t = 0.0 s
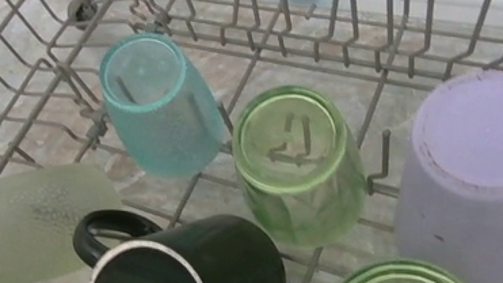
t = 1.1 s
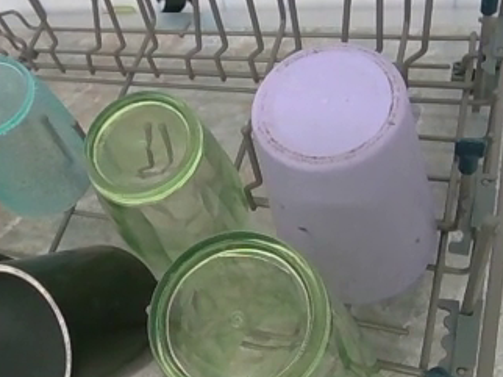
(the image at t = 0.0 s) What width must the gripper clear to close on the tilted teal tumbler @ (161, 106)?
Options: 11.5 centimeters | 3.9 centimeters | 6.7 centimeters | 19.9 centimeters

6.7 centimeters

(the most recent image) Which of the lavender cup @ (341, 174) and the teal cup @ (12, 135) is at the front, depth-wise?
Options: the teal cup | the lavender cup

the lavender cup

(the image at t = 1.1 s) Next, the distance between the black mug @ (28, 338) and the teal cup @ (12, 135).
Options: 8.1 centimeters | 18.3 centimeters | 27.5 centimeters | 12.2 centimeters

12.2 centimeters

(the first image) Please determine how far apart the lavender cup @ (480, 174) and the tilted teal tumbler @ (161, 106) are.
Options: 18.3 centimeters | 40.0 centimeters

18.3 centimeters

